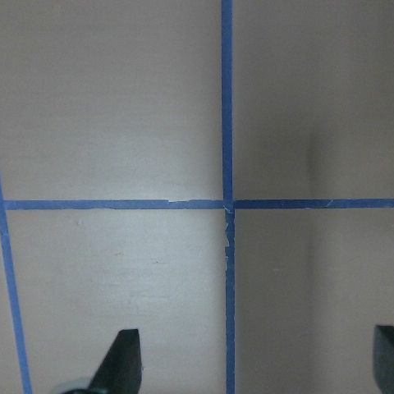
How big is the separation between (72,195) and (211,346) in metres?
0.226

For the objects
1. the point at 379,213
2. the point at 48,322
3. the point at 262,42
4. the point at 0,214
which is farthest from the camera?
the point at 48,322

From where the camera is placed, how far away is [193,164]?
0.386 meters

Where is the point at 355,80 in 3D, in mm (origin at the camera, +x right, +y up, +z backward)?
(152, 111, -355)

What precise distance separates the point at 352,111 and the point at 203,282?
9.23 inches

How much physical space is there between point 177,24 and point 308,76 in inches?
5.24

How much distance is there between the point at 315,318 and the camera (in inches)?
16.39

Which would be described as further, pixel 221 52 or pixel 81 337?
pixel 81 337

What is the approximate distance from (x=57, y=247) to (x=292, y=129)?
10.84 inches

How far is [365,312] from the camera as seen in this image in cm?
41.0

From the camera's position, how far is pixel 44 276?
1.400 ft

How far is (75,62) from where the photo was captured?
0.371 metres

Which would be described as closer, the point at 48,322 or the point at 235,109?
the point at 235,109

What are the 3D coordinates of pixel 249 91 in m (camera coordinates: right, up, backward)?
(0.051, 0.102, -0.365)

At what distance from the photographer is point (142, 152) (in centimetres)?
38.7

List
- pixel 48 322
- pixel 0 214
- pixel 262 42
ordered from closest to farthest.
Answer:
1. pixel 262 42
2. pixel 0 214
3. pixel 48 322

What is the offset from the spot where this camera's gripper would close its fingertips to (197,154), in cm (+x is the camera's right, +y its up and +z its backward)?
(-2.3, 10.1, -22.4)

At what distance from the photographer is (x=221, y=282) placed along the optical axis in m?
0.414

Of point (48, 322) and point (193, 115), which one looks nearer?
point (193, 115)

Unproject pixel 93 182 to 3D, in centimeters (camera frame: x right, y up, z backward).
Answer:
(-10.6, 1.5, -39.8)

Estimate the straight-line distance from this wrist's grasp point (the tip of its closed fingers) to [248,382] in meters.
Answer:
0.326

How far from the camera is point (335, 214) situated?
0.387 m

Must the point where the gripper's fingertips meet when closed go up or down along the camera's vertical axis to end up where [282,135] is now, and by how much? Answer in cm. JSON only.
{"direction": "up", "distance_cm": 11.9}

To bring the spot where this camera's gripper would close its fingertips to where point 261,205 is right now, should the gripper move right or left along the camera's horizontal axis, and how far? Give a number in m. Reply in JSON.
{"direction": "right", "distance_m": 0.043}

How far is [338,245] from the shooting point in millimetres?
394

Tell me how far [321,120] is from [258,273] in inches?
6.82

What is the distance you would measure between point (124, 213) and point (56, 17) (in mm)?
196
